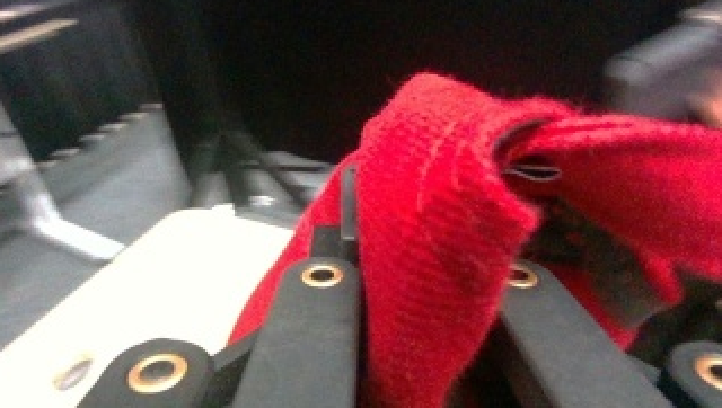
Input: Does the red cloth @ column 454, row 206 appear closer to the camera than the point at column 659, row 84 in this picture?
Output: Yes
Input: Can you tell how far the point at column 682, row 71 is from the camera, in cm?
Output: Roughly 15.4 cm
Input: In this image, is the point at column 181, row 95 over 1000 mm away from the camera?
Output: Yes
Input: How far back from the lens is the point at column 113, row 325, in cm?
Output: Roughly 49.7 cm
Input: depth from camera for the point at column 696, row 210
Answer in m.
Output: Roughly 0.093 m
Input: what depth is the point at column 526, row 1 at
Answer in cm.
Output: Roughly 109.6 cm
